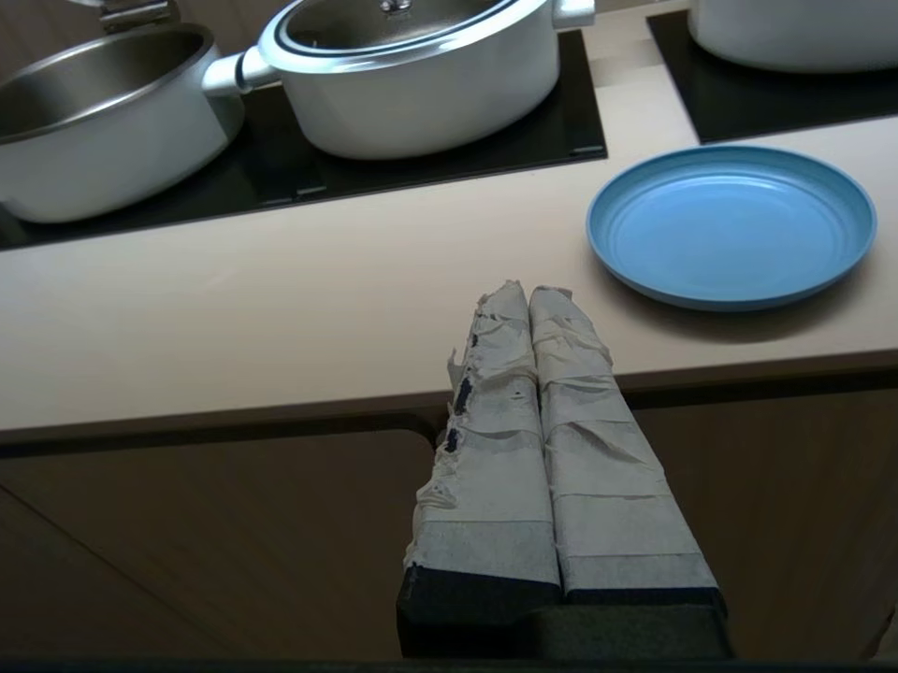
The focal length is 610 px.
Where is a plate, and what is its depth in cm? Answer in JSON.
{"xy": [731, 221], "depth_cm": 46.8}
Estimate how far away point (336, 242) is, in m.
0.571
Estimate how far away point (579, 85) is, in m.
0.696
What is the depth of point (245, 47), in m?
0.958
